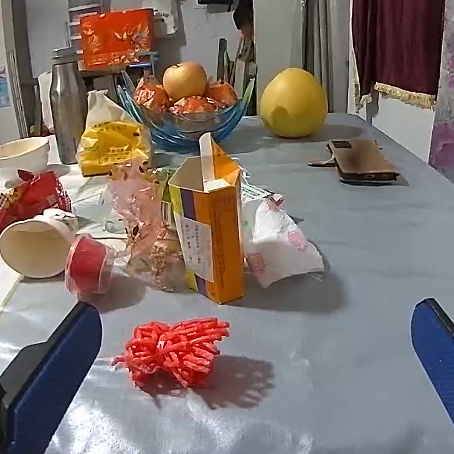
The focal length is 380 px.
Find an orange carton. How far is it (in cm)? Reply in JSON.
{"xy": [216, 233], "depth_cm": 28.4}
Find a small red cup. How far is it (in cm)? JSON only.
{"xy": [88, 264], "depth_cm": 30.0}
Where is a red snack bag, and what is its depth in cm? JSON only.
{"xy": [32, 199], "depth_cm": 39.8}
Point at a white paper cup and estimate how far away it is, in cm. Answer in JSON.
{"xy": [35, 243], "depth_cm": 33.0}
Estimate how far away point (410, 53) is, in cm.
92.5
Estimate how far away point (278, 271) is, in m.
0.326
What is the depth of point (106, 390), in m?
0.226
